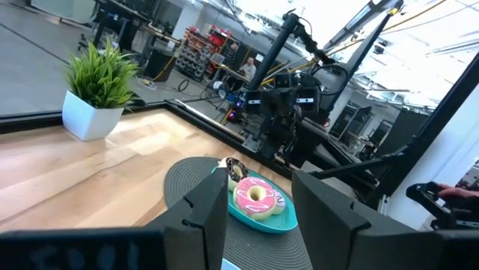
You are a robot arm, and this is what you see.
Q: How far would the fingers have to move in a straight line to touch the pink donut at (255, 196), in mm?
A: 395
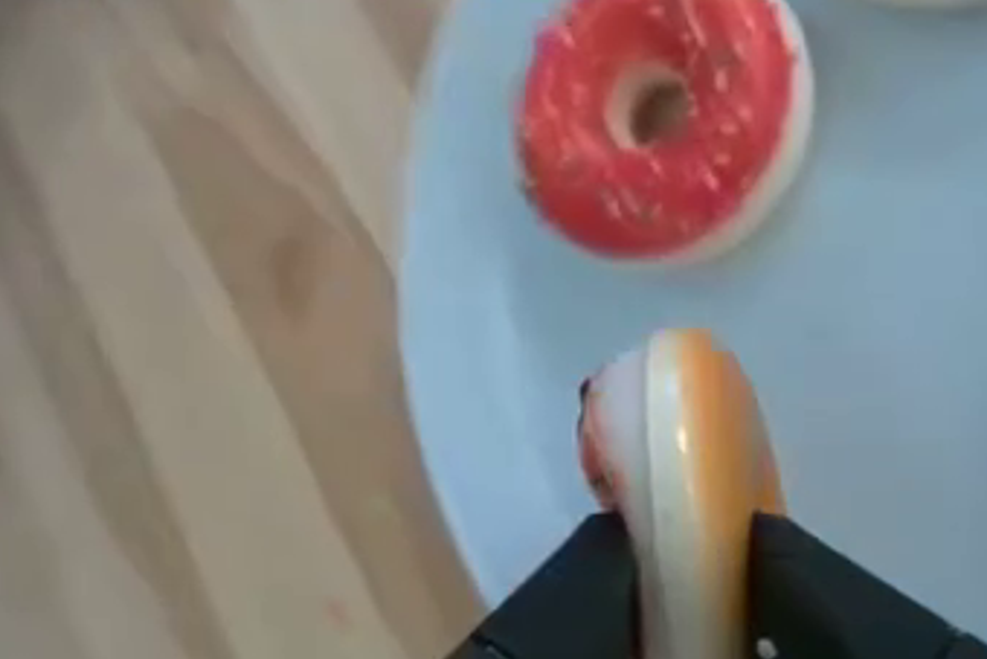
Q: How far would the fingers have to move in a straight line to touch the orange donut at (683, 503), in mm?
A: 13
